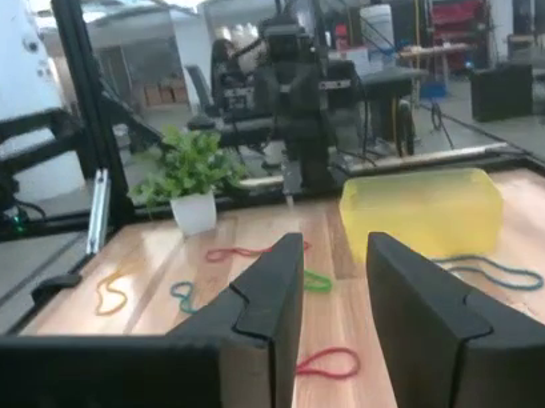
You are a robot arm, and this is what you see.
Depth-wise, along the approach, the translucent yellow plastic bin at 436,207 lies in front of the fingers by 35.3 centimeters.
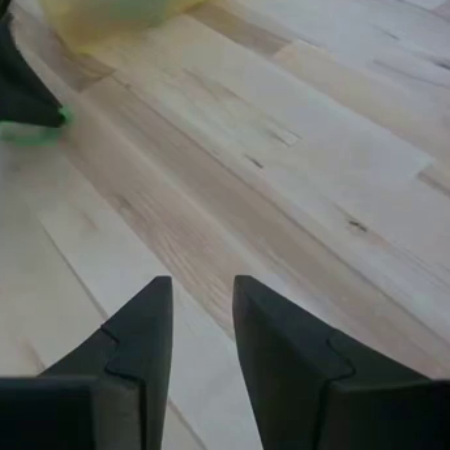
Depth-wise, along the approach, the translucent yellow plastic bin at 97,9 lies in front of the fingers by 30.6 centimeters.
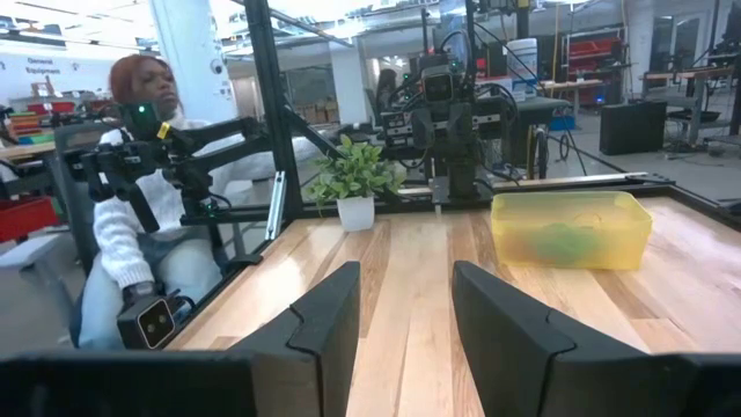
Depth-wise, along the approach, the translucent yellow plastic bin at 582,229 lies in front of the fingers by 32.8 centimeters.
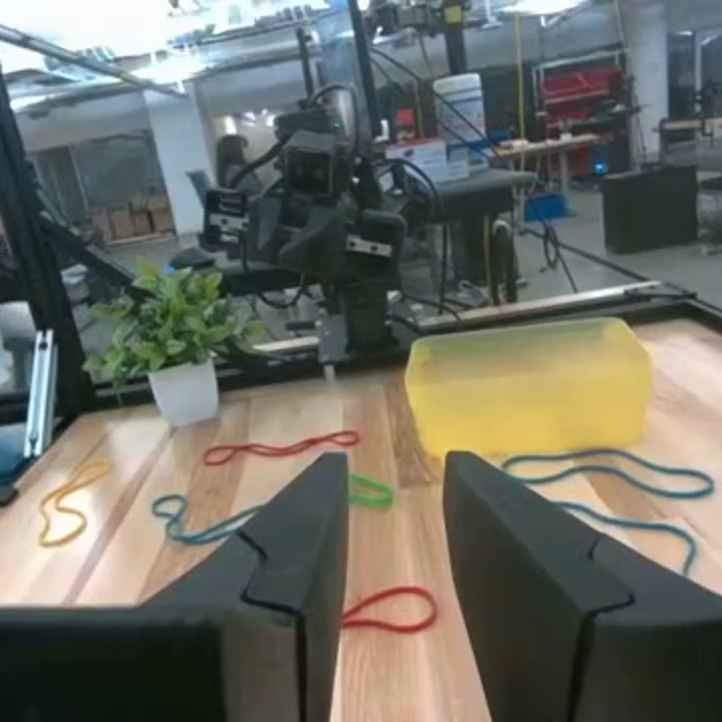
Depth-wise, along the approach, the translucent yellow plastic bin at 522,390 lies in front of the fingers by 36.1 centimeters.
